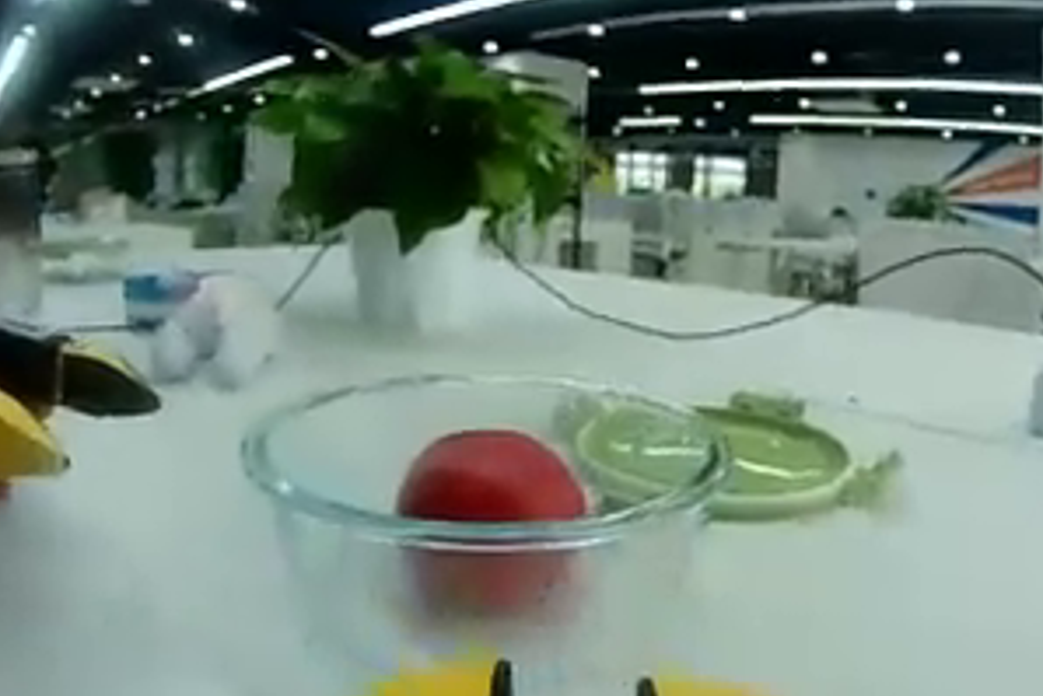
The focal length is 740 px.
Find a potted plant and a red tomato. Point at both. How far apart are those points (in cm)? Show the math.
Potted plant: pixel (421, 148), depth ≈ 70.6 cm
Red tomato: pixel (477, 473), depth ≈ 24.7 cm
Difference across the image ≈ 26.7 cm
Depth difference = 70.6 - 24.7 = 45.9 cm
Total distance = √(difference across the image² + depth difference²) = √(26.7² + 45.9²) = 53.1 cm
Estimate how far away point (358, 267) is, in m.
0.794
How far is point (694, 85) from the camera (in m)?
5.477
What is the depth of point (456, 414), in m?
0.323
